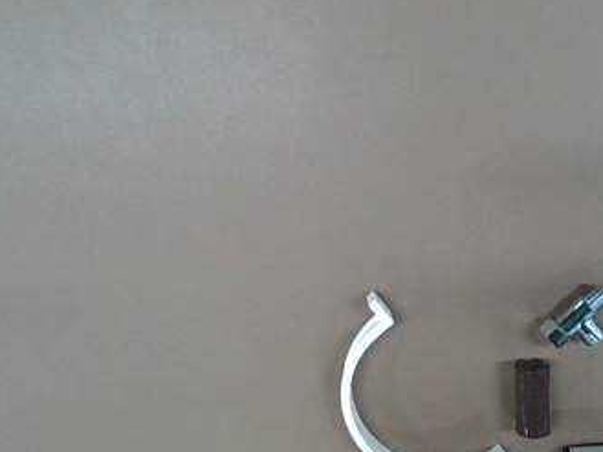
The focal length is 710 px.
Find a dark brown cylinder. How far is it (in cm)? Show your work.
Position in the image: (532, 372)
Opposite edges: (532, 359), (532, 438)
Size in pixels = 438 - 359 = 79 px
Real size ≈ 6.6 cm
Depth = focal length · real size / size in pixels = 710 · 6.6 / 79 = 59.3 cm
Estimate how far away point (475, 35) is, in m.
0.545
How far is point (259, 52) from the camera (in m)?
0.547
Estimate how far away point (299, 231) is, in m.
0.577
